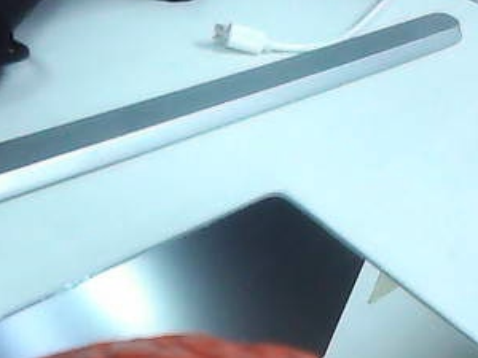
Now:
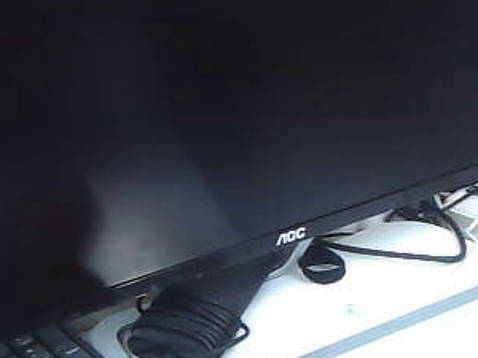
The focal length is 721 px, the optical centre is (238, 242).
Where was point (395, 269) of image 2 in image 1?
out of view
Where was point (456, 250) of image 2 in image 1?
out of view
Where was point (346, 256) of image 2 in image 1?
out of view
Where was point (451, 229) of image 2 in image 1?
out of view
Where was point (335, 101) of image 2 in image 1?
out of view
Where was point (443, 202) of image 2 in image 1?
out of view
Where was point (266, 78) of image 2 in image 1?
out of view
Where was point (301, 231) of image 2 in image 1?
out of view
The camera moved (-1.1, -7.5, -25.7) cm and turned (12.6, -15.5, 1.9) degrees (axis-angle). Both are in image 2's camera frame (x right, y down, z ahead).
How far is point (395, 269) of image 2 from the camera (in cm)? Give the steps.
Same point in image 1: out of view, so can't triangulate
Estimated depth ≈ 64.4 cm
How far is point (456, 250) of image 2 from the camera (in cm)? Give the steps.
Same point in image 1: out of view, so can't triangulate
Estimated depth ≈ 66.4 cm
